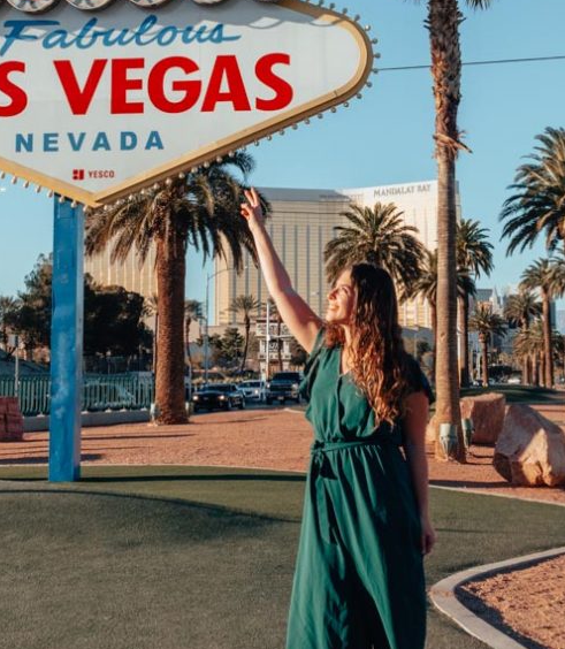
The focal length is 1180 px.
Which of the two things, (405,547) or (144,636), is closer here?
(405,547)

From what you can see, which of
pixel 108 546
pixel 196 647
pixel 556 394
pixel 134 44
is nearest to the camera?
pixel 196 647

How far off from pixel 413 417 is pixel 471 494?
11.7 m

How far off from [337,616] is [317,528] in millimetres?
324

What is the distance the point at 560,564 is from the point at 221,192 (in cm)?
2457

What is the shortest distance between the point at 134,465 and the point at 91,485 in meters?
4.52

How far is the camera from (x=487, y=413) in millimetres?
26600

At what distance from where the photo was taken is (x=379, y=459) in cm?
453

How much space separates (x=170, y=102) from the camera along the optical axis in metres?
13.6

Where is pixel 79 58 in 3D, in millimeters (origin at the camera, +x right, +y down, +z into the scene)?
(-2443, -3216, 13924)

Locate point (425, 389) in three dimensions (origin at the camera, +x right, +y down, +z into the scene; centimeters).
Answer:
(54, 25, 461)

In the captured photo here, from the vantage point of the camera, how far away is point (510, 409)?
64.6 ft

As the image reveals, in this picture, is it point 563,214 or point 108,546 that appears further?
point 563,214

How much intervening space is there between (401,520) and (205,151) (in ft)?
30.6

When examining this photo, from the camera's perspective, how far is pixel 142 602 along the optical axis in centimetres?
794

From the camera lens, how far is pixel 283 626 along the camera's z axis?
746 centimetres

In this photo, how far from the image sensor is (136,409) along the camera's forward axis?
4293 centimetres

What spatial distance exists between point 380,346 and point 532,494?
12.7m

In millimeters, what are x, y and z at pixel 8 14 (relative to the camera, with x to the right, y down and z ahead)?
(-3373, -3819, 14102)

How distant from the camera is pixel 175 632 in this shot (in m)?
7.13

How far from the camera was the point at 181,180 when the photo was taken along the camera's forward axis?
109 ft

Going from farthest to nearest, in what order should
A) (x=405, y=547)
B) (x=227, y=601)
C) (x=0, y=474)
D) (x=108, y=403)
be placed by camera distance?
(x=108, y=403), (x=0, y=474), (x=227, y=601), (x=405, y=547)
